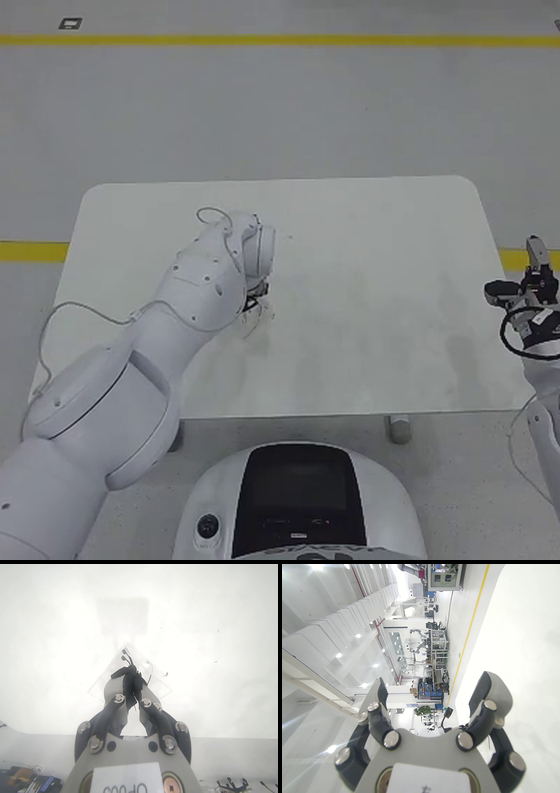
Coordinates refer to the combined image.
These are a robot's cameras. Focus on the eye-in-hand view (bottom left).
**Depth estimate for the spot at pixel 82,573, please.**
Around 0.109 m.

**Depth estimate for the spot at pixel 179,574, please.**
Around 0.105 m.

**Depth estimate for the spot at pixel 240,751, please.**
Around 1.518 m.

